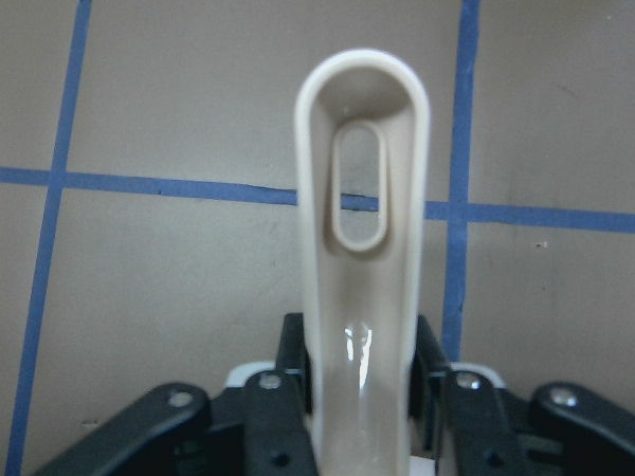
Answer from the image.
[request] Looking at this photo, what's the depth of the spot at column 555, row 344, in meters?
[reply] It's roughly 0.248 meters from the lens.
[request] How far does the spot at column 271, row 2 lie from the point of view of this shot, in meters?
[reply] That's 0.304 meters.
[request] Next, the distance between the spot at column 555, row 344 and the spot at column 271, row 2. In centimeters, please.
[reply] My estimate is 25.6 centimeters.
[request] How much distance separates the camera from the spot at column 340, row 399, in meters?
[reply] 0.154 meters from the camera.
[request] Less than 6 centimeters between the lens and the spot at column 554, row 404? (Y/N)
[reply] N
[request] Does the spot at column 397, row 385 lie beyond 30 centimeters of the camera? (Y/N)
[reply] N
